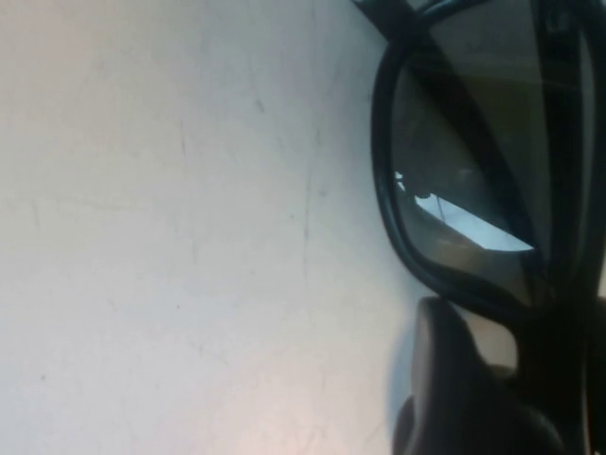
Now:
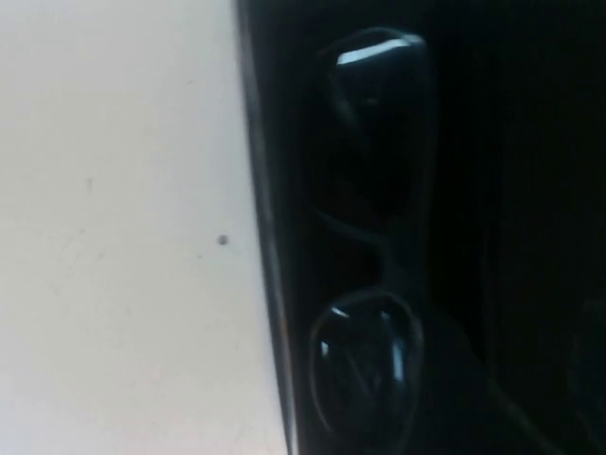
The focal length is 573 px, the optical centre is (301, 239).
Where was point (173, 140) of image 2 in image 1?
out of view
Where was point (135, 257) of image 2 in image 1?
out of view
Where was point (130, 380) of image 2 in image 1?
out of view
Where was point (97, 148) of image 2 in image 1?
out of view
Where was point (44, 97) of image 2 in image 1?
out of view
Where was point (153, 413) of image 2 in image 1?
out of view
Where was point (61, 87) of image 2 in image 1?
out of view
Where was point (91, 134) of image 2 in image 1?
out of view
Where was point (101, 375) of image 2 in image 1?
out of view
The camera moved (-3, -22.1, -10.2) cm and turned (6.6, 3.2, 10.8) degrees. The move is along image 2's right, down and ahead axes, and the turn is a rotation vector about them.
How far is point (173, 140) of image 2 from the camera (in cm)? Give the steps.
Match in image 1: out of view, so can't triangulate
Depth by eye ≈ 18.3 cm
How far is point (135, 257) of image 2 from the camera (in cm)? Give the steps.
Match in image 1: out of view, so can't triangulate
Depth by eye ≈ 18.8 cm
